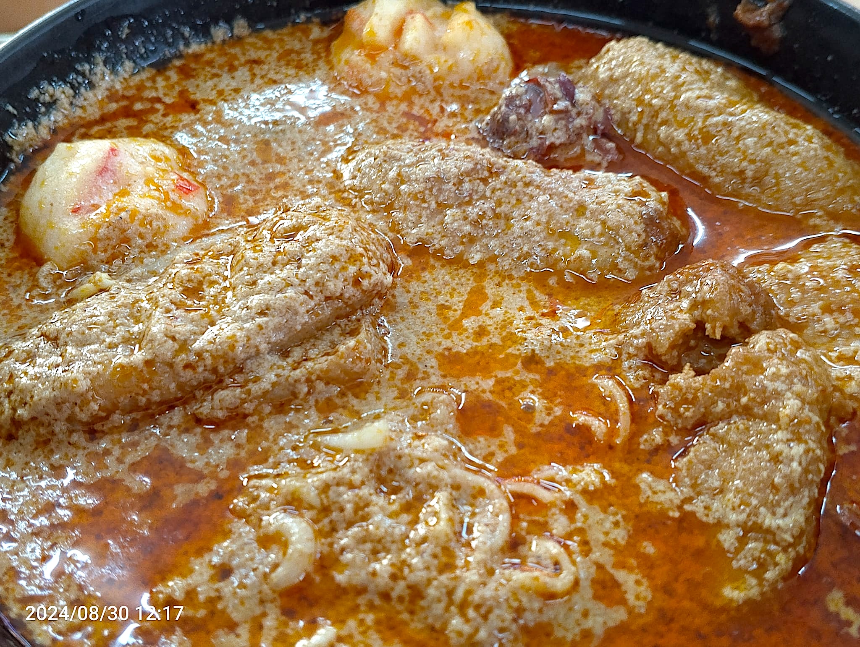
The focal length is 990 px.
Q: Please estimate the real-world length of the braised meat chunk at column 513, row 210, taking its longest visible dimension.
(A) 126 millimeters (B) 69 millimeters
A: B
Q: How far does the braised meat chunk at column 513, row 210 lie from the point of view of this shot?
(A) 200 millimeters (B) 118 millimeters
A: A
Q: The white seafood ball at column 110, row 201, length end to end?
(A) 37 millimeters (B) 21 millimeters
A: A
